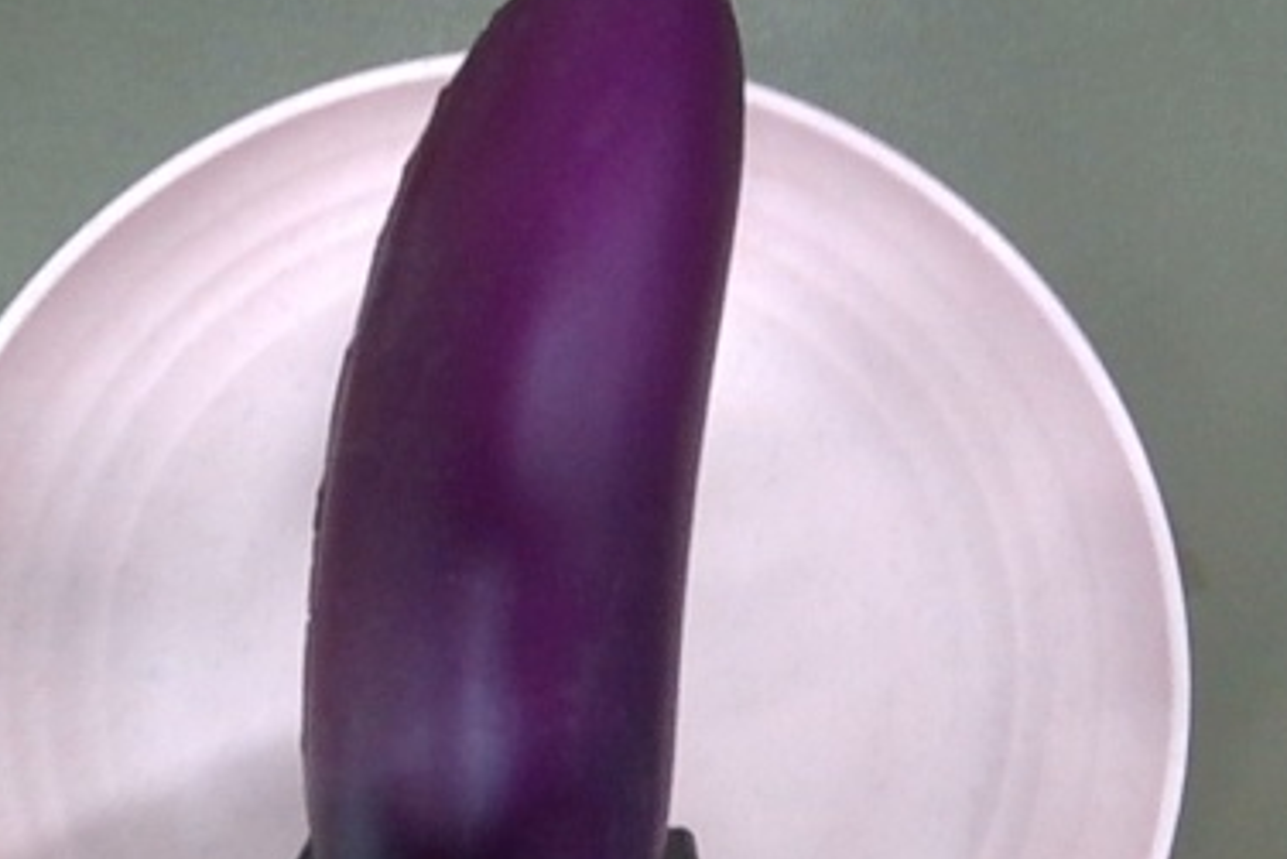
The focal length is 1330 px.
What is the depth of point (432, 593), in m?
0.115
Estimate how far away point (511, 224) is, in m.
0.119
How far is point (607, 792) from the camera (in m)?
0.119
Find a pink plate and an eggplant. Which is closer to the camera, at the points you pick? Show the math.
Pink plate: pixel (932, 716), depth ~ 22.4 cm
Eggplant: pixel (521, 391), depth ~ 11.5 cm
Comparison: 11.5 < 22.4
Closer: eggplant
